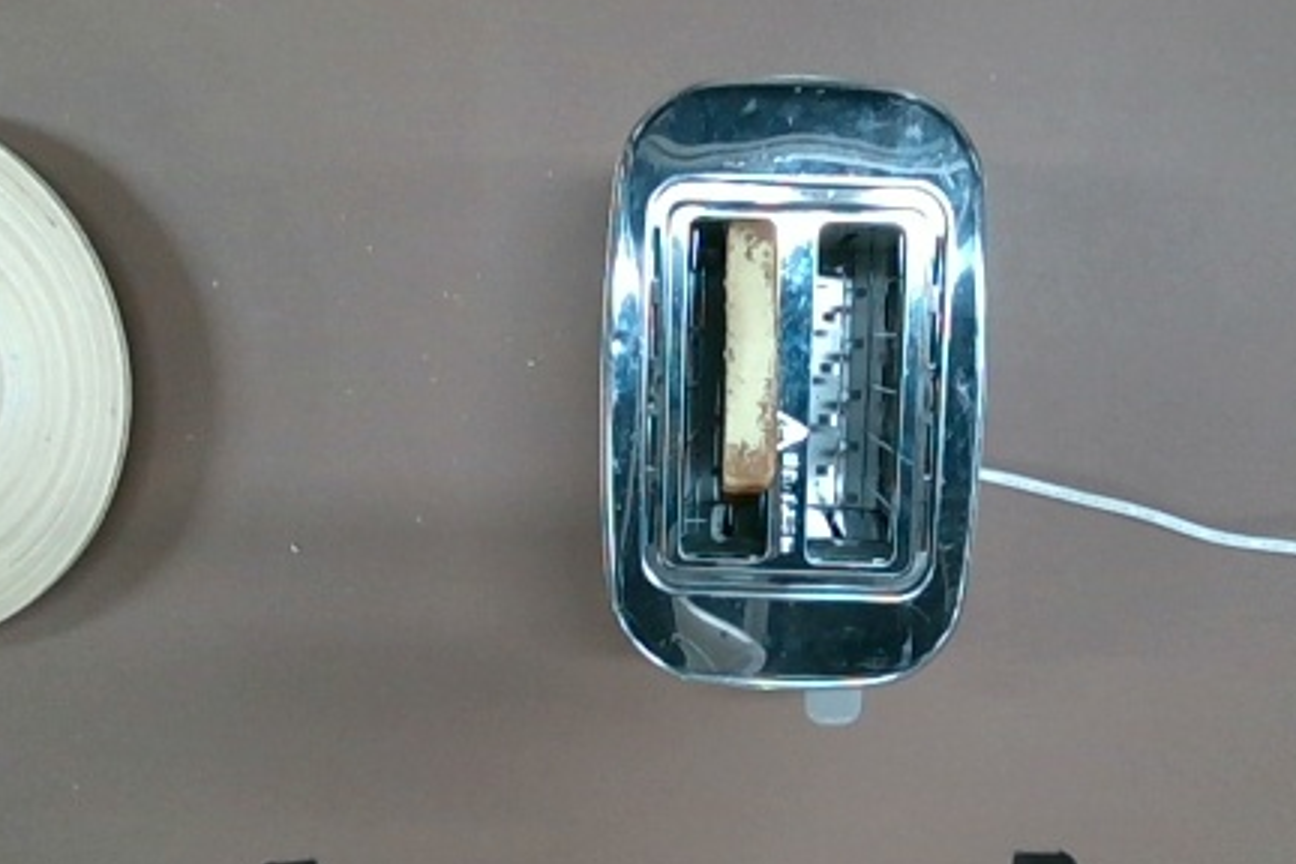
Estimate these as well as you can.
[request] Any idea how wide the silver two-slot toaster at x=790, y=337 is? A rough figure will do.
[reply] ~15 cm
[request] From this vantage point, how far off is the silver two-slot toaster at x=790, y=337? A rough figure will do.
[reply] ~47 cm
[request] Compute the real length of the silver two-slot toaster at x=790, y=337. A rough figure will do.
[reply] ~25 cm
